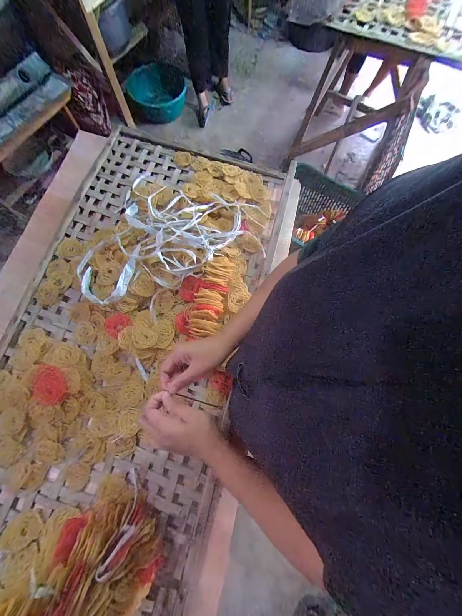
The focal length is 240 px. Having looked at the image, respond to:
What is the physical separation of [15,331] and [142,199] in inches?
18.66

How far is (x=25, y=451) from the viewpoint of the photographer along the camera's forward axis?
519 mm

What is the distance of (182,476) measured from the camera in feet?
1.724

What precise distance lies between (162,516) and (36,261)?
0.719 m

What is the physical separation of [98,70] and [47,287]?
131.1 cm

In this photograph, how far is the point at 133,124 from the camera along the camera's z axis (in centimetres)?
149.8

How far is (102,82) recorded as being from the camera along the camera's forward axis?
1244 millimetres

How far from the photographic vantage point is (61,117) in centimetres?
126.7

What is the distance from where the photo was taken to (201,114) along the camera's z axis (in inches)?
63.53

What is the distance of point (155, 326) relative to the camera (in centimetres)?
58.2

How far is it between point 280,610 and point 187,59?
2.836 meters

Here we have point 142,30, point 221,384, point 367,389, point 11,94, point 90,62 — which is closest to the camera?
point 367,389

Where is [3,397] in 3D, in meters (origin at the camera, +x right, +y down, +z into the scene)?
(-0.514, 0.203, 0.532)

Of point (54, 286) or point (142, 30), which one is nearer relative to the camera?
point (54, 286)

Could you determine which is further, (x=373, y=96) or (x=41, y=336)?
(x=373, y=96)

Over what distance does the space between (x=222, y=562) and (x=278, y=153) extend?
6.279ft

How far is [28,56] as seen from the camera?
3.343 ft

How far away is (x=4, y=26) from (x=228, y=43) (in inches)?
49.19

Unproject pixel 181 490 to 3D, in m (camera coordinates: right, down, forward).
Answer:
(-0.108, 0.400, 0.516)

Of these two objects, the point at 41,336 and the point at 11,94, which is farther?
the point at 11,94

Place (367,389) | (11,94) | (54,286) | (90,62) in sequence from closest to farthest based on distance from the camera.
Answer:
(367,389)
(54,286)
(11,94)
(90,62)

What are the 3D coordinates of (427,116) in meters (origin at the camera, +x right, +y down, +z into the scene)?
(1.301, -1.263, 1.557)

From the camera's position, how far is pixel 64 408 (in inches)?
21.13
